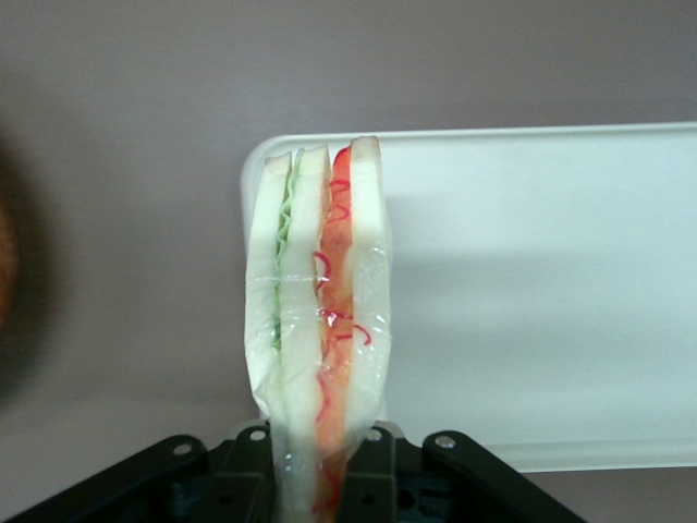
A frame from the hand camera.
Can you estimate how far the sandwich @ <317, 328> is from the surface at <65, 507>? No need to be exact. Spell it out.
Three inches
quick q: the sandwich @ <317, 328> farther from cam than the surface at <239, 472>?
Yes
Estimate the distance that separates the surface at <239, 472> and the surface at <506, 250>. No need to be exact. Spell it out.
Ten inches
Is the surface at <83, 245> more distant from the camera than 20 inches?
No
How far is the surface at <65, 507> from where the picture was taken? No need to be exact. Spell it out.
Four inches
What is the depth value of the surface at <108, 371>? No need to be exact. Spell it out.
Thirteen inches
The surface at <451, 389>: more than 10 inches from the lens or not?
Yes
